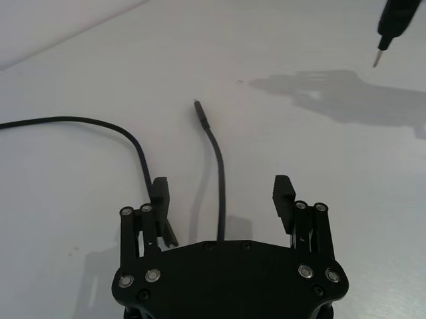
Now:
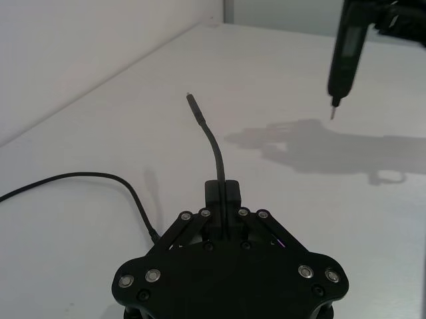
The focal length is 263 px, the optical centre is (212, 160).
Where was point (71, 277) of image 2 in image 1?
[74, 219]
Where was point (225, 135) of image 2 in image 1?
[250, 80]
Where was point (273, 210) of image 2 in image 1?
[310, 159]
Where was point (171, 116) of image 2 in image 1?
[187, 58]
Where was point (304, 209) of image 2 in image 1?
[345, 160]
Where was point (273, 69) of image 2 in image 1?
[299, 18]
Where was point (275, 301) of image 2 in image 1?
on the gripper
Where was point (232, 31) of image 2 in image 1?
out of view
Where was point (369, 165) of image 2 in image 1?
[415, 119]
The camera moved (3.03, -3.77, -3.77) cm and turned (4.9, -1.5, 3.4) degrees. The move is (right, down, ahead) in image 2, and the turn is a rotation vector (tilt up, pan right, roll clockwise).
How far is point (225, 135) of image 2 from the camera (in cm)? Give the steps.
In image 1: (250, 80)
Lens distortion: small
With the camera's turn undone = (250, 80) rotated by (-4.9, 1.5, -3.4) degrees = (252, 101)
Parallax in y = 101 - 135 = -34 px
Pixels from centre = 101 - 160 = -59 px
Depth = (focal length * move down - pixels from centre * move ahead) / parallax = (263 * (-3.77) - (-59) * (-3.77)) / (-34) = (-991.51 - 222.43) / (-34) = -1213.94 / (-34) = 35.7 cm
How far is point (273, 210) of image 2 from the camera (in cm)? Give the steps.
In image 1: (310, 159)
Lens distortion: small
With the camera's turn undone = (310, 159) rotated by (-4.9, 1.5, -3.4) degrees = (319, 176)
Parallax in x = 319 - 273 = 46 px
Pixels from centre = 319 - 212 = 107 px
Depth = (focal length * move right - pixels from centre * move ahead) / parallax = (263 * 3.03 - 107 * (-3.77)) / 46 = (796.89 - (-403.39)) / 46 = 1200.28 / 46 = 26.1 cm
